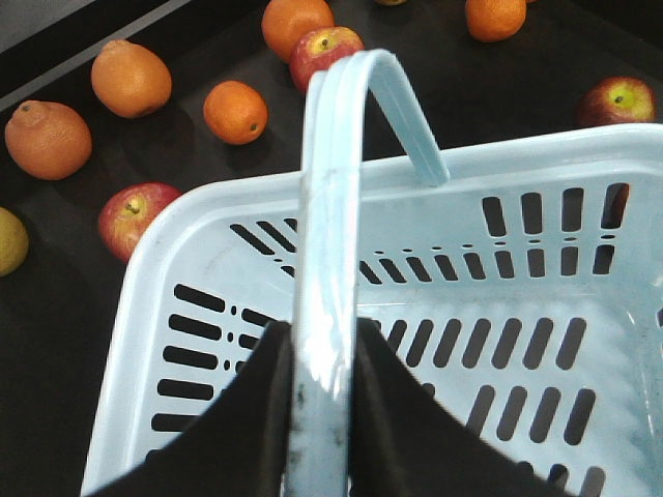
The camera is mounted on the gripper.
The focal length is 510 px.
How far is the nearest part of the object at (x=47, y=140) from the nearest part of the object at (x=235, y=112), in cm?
14.6
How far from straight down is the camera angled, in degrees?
29
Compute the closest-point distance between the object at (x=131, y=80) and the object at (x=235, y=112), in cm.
7.7
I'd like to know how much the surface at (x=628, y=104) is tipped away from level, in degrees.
18
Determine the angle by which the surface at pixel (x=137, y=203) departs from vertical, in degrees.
86
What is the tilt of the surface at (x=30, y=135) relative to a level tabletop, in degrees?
37
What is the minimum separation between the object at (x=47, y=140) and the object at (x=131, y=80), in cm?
3.1
